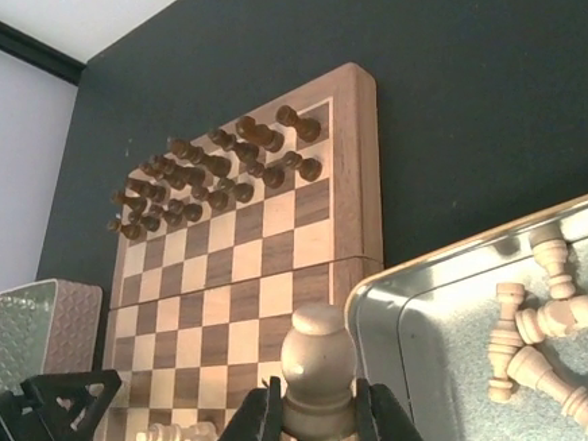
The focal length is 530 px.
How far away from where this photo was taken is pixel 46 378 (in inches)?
15.21

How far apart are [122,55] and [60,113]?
0.19 metres

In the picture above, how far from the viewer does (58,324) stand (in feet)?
1.72

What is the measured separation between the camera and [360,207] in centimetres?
32.9

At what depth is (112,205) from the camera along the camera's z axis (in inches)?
24.02

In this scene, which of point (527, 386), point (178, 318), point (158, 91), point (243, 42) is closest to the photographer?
point (527, 386)

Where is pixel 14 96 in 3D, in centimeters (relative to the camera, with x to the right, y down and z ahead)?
(-41.7, -18.5, 79.0)

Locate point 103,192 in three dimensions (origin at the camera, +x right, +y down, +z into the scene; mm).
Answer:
(-229, -34, 637)

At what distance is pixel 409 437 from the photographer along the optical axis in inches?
2.75

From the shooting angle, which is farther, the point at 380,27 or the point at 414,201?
the point at 380,27

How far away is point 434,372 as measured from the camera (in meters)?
0.29

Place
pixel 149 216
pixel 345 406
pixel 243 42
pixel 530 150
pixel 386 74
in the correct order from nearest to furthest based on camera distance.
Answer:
pixel 345 406 → pixel 530 150 → pixel 386 74 → pixel 149 216 → pixel 243 42

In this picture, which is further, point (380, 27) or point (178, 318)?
point (178, 318)

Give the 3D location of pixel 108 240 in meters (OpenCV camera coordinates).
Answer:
(-0.207, 0.023, 0.592)

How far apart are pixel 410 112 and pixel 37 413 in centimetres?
33.6

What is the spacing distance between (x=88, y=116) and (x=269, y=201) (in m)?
0.46

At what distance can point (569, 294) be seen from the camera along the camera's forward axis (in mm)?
241

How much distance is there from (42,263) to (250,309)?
45.3 centimetres

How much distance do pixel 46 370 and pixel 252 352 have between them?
0.27m

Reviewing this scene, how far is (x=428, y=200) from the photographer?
12.79 inches

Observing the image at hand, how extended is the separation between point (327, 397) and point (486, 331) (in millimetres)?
216

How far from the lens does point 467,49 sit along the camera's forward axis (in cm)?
33.6

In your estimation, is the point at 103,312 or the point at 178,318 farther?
the point at 103,312
